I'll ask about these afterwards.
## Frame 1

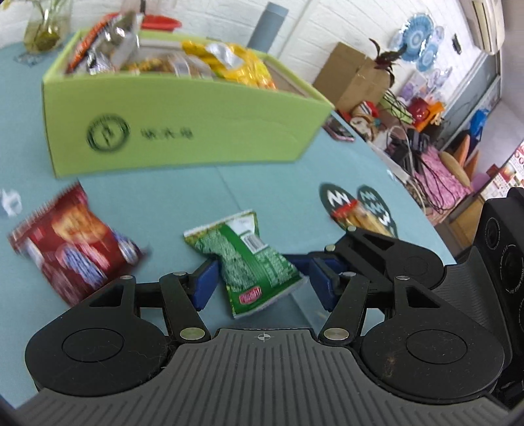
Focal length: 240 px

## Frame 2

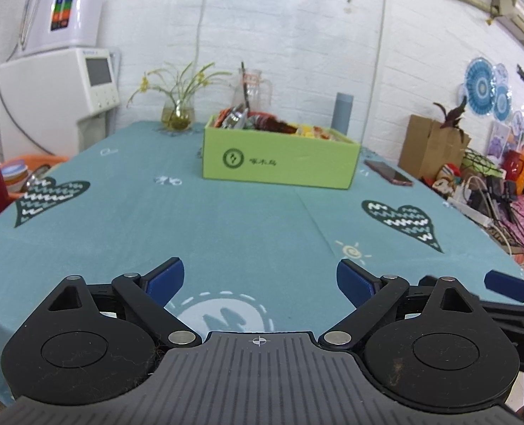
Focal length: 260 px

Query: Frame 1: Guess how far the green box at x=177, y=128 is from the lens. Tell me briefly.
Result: Maybe 18.6 centimetres.
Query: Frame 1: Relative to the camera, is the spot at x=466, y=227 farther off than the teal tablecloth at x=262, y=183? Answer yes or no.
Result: Yes.
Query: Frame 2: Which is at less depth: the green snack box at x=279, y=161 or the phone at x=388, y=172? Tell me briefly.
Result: The green snack box, by the look of it.
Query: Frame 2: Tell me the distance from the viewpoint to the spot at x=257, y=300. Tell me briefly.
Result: Looks like 23.2 centimetres.
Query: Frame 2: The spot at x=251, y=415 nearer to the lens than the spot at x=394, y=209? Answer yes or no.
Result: Yes.
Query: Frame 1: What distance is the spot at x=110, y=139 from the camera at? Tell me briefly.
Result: Looks like 15.7 centimetres.
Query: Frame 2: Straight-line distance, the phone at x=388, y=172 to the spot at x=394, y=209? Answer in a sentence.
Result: That's roughly 21.5 centimetres.
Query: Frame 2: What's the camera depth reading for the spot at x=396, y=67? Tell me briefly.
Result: About 85.7 centimetres.
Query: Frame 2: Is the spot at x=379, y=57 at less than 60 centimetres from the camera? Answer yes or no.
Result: No.
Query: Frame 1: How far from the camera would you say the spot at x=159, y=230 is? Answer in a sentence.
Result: I'd estimate 17.2 centimetres.
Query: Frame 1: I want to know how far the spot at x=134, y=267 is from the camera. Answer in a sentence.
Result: The depth is 13.4 centimetres.
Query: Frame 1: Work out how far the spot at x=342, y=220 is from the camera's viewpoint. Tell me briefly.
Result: Somewhere near 27.2 centimetres.
